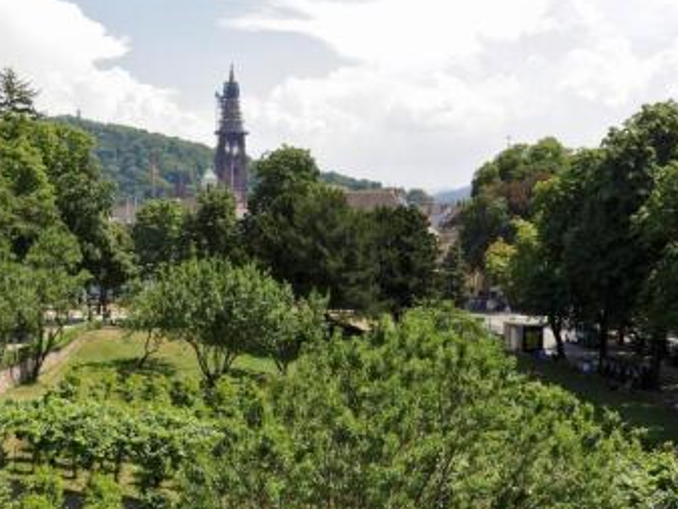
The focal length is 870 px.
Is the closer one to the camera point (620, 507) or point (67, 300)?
point (620, 507)

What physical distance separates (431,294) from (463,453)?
141ft

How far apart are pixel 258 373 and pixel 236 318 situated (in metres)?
9.37

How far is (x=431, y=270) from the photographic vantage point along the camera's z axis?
188 ft

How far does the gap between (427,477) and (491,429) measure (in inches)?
68.7

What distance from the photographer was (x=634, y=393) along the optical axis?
148ft

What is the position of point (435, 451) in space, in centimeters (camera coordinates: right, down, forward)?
(134, 279, 1238)

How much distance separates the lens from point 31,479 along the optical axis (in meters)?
20.5

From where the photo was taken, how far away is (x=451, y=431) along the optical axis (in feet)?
42.9

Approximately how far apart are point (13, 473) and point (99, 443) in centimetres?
361

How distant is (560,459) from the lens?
527 inches

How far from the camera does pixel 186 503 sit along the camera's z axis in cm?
1145

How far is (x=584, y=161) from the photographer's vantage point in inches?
2135

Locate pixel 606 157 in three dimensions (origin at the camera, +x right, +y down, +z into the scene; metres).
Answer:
(13.96, -5.04, 48.25)

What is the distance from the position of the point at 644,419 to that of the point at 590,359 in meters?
17.8

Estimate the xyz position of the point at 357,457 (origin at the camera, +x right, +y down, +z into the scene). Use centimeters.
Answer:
(23, 272, 1160)

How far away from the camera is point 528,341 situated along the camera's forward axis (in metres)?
59.0

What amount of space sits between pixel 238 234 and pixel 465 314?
5000cm

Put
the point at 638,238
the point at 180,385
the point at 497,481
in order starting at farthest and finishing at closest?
the point at 638,238
the point at 180,385
the point at 497,481

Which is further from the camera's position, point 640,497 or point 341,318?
point 341,318

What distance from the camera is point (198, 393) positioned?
3452 cm

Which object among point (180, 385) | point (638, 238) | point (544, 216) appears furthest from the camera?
point (544, 216)

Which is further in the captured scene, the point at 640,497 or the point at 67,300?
the point at 67,300
